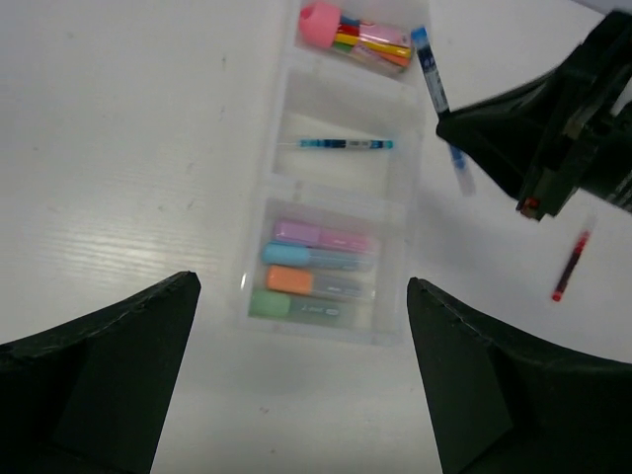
How much left-right adjustment before the fingers are lined up with the thin blue pen at (420, 35)? Give it in mm.

71 to the right

Before grasping the green highlighter at (267, 303), does the gripper need to go left?

yes

Estimate depth: the green highlighter at (267, 303). Give it in mm.

369

What about the orange highlighter at (288, 280), within 340 millimeters of the jaw tips?

yes

How far forward must the end effector still travel before its fingertips draw level with the thin blue pen at (420, 35)? Give it in mm.

175

